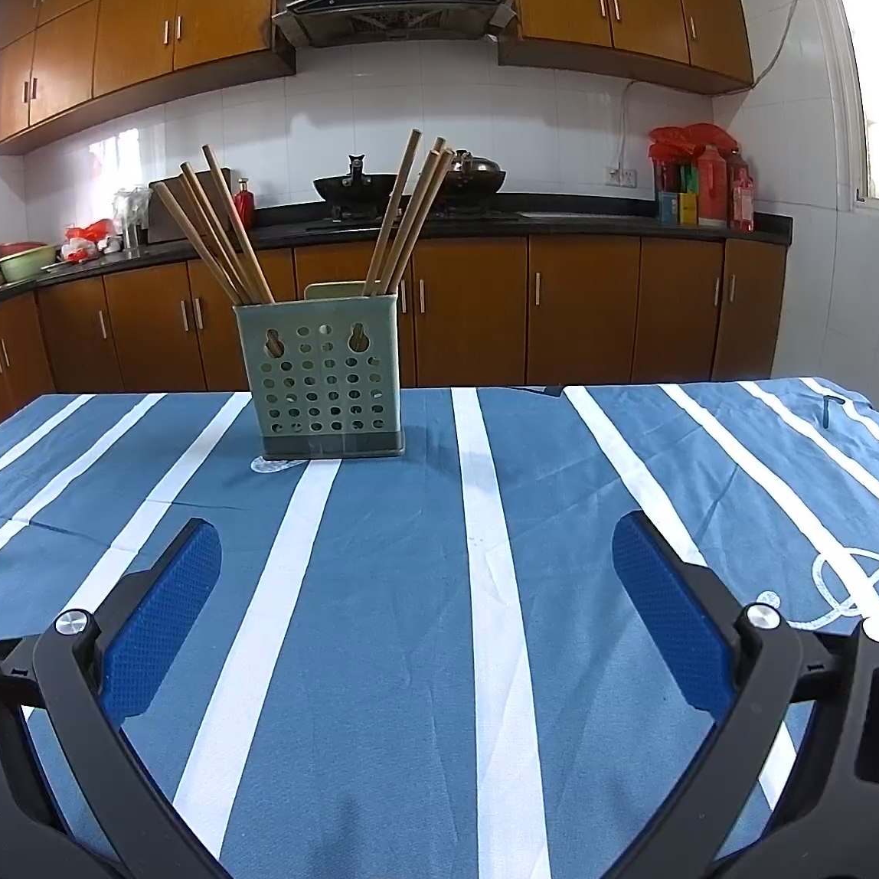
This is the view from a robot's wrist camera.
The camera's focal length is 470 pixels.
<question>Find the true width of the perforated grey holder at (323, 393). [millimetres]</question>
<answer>That'd be about 129 millimetres.</answer>
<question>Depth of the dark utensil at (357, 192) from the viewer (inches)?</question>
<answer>That's 61.4 inches.</answer>
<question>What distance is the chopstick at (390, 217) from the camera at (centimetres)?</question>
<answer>It's roughly 31.7 centimetres from the lens.</answer>
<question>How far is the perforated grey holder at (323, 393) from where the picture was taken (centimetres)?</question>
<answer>It's about 39.3 centimetres away.</answer>
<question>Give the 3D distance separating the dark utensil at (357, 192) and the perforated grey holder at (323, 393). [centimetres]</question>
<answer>Approximately 135.6 centimetres.</answer>
